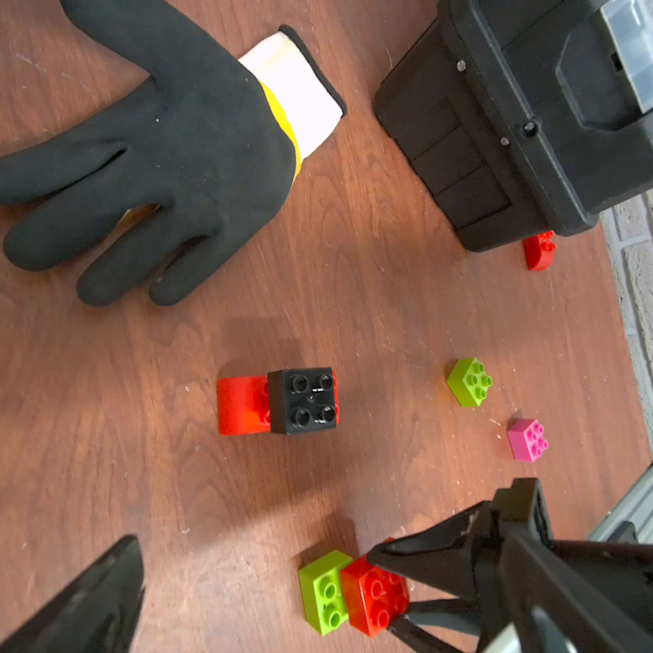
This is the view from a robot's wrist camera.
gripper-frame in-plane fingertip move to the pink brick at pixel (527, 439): right: 211 mm, down: 176 mm
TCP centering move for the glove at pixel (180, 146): left: 88 mm, up: 84 mm
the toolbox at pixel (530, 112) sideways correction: right: 154 mm
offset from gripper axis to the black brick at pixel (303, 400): left: 12 mm, down: 29 mm
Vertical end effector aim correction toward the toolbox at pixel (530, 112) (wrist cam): up
